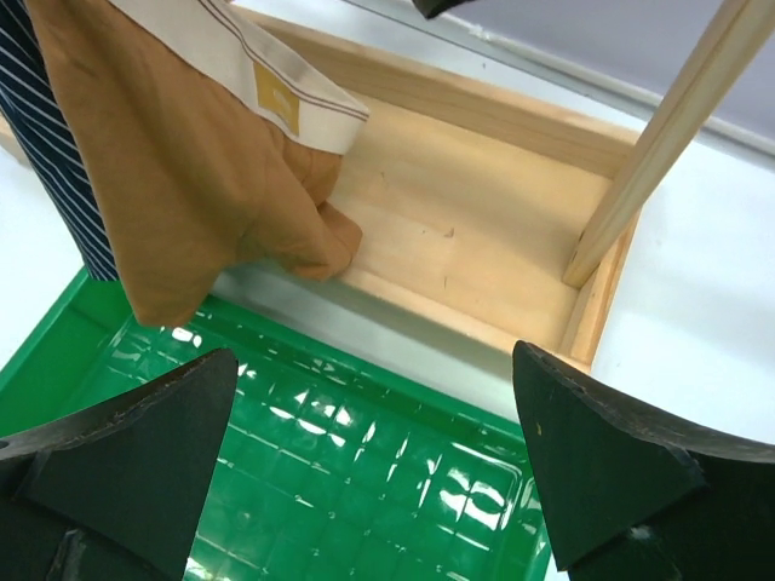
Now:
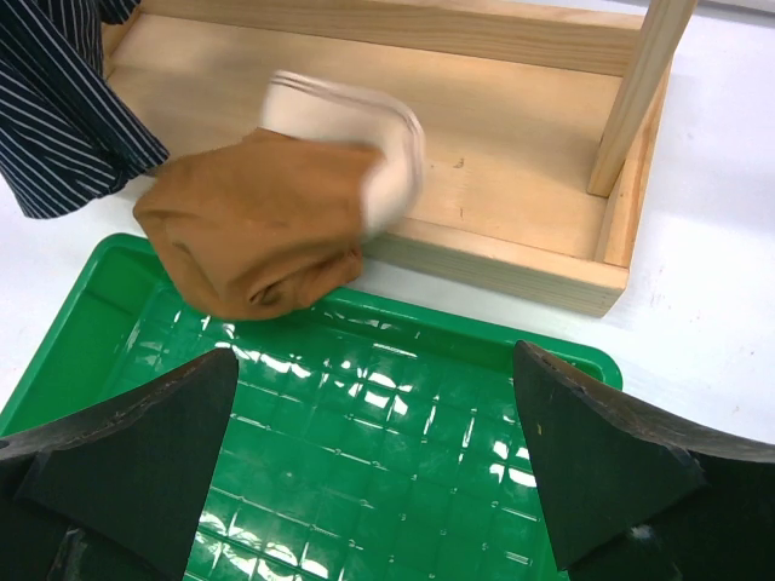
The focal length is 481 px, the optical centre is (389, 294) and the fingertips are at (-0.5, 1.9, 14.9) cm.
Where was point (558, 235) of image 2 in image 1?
[530, 317]
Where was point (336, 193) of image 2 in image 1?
[331, 237]
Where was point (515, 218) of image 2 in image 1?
[493, 294]
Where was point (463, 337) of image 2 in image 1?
[430, 408]
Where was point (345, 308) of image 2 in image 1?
[323, 362]
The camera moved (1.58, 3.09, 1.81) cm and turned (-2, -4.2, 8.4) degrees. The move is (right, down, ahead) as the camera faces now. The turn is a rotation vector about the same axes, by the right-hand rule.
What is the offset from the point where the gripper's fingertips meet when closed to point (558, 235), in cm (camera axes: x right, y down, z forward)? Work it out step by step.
Match in image 1: (530, 317)
Lens distortion: small
Without the rotation = (530, 317) rotated by (2, 4.2, -8.4) degrees = (570, 277)
Parallax in y = 277 - 235 = 42 px
Pixels from centre = 277 - 294 = -17 px
Depth = (focal length * move down - pixels from centre * move ahead) / parallax = (481 * 3.09 - (-17) * 1.81) / 42 = (1486.29 - (-30.77)) / 42 = 1517.06 / 42 = 36.1 cm
Right of the camera = (x - centre x) * depth / focal length = (558 - 389) * 36.1 / 481 = 12.7 cm
Down from the camera = (y - centre y) * depth / focal length = (235 - 294) * 36.1 / 481 = -4.4 cm
Offset = (right, down, depth) - fingertips = (12.7, -4.4, 36.1) - (-0.5, 1.9, 14.9) = (13.2, -6.3, 21.2) cm
Between the fingers? no
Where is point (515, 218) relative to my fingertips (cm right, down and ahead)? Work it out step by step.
Match in image 1: (493, 294)
Lens distortion: small
Without the rotation = (493, 294) rotated by (2, 4.2, -8.4) degrees = (528, 259)
Parallax in y = 259 - 218 = 41 px
Pixels from centre = 259 - 294 = -35 px
Depth = (focal length * move down - pixels from centre * move ahead) / parallax = (481 * 3.09 - (-35) * 1.81) / 41 = (1486.29 - (-63.35)) / 41 = 1549.64 / 41 = 37.8 cm
Right of the camera = (x - centre x) * depth / focal length = (515 - 389) * 37.8 / 481 = 9.9 cm
Down from the camera = (y - centre y) * depth / focal length = (218 - 294) * 37.8 / 481 = -6.0 cm
Offset = (right, down, depth) - fingertips = (9.9, -6.0, 37.8) - (-0.5, 1.9, 14.9) = (10.4, -7.9, 22.9) cm
Between the fingers? no
